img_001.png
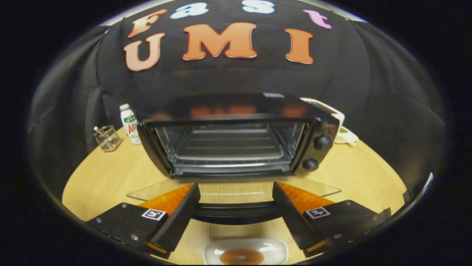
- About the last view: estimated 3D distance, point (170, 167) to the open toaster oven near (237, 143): 7 in.
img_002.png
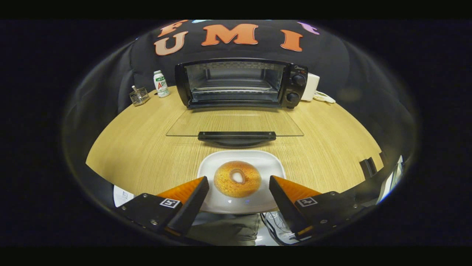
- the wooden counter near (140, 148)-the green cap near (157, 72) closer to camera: The wooden counter.
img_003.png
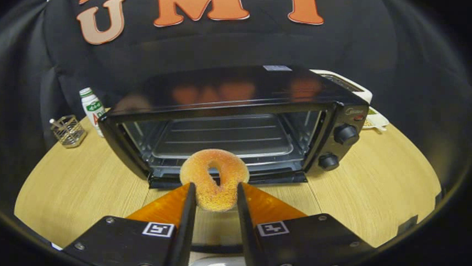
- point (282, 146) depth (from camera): 13 in.
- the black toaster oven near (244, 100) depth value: 9 in.
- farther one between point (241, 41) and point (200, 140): Point (241, 41).
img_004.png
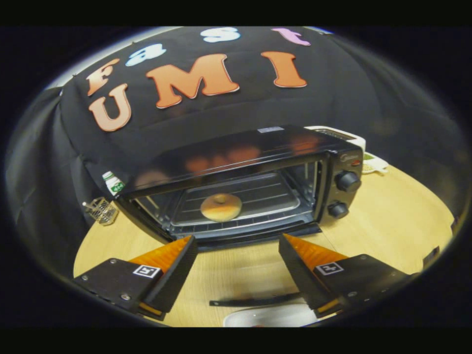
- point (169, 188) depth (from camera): 8 in.
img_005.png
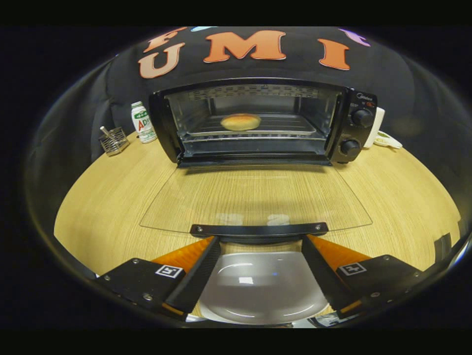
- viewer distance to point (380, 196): 9 in.
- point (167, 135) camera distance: 11 in.
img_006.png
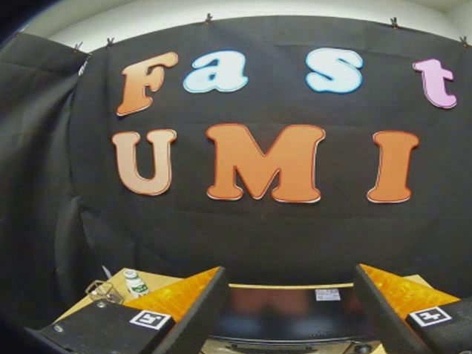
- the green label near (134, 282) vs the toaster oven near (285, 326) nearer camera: The toaster oven.
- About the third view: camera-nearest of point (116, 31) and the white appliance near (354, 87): The white appliance near (354, 87).
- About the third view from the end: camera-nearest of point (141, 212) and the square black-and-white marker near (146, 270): The square black-and-white marker near (146, 270).
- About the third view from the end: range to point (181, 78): 25 in.
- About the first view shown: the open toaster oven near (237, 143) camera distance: 15 in.
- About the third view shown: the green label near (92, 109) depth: 17 in.
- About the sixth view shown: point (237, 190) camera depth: 37 in.
